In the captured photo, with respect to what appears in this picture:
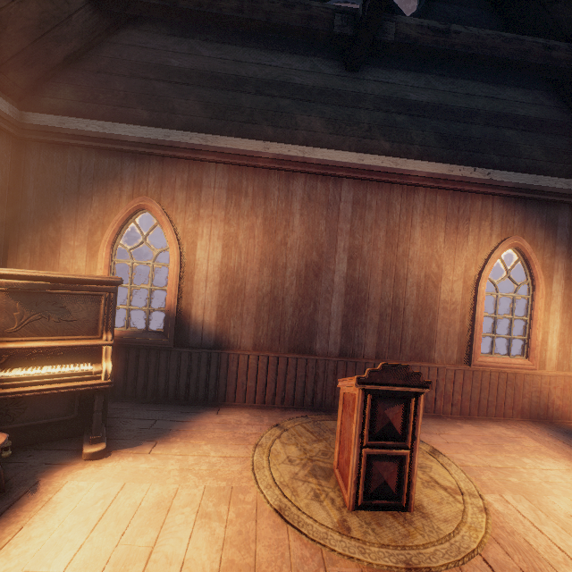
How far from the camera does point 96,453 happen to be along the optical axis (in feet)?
9.59

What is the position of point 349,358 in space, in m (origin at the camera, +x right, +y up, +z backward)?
(1.02, -1.18, -4.62)

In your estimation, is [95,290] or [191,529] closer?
[191,529]

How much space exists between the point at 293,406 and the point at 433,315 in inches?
108

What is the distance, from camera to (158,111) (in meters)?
4.42

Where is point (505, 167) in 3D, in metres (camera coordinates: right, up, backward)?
(3.73, 2.01, -4.86)

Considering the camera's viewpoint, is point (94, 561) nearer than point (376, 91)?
Yes

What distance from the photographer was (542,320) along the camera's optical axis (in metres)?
4.81

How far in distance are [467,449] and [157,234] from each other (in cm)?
2046

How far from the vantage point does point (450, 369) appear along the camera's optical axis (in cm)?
474

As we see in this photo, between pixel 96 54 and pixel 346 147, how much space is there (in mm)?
4070

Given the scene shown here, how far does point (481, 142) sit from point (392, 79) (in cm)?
183

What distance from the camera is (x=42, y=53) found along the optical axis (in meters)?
3.96

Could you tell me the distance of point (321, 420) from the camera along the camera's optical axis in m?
4.20

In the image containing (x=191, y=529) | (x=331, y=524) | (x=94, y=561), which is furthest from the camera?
(x=331, y=524)

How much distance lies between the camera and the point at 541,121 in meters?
4.91

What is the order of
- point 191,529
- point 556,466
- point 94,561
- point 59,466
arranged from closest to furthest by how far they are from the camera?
point 94,561
point 191,529
point 59,466
point 556,466

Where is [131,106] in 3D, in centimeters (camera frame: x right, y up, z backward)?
(-237, 275, -439)

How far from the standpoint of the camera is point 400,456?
2.57 metres

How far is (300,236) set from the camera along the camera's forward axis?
4.57m

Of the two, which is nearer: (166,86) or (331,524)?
(331,524)

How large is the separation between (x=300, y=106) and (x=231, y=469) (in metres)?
5.11

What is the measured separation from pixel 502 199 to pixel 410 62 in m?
2.75
